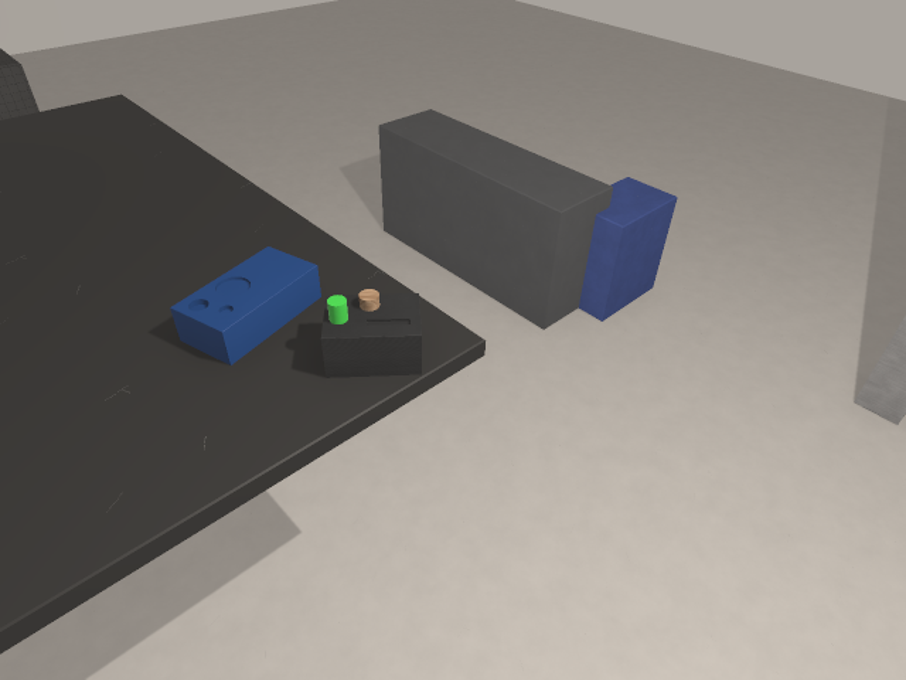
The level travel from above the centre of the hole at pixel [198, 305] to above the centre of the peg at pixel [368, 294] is 0.215 m.
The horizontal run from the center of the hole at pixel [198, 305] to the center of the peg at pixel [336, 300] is 0.184 m.
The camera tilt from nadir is 50 degrees.
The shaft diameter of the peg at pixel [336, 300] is 0.023 m.
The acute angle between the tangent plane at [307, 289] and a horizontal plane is 90 degrees.
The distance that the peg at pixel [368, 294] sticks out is 0.016 m.
